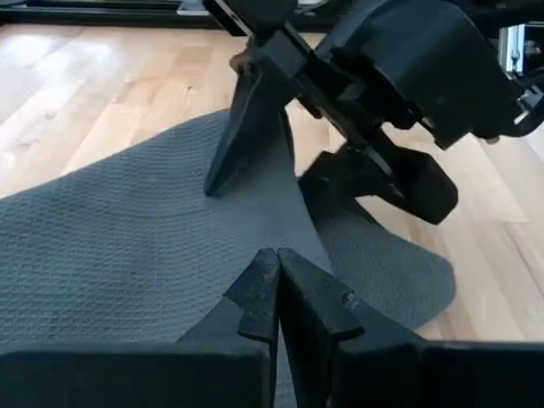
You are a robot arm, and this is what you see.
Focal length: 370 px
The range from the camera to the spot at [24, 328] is 16.7 cm.
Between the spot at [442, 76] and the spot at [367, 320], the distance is 13.0 cm.
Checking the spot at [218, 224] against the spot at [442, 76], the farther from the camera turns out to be the spot at [218, 224].
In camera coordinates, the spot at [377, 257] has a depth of 23.8 cm.
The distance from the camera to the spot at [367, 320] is 6.6 cm.
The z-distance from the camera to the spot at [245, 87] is 19.1 cm.
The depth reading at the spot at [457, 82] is 16.0 cm.
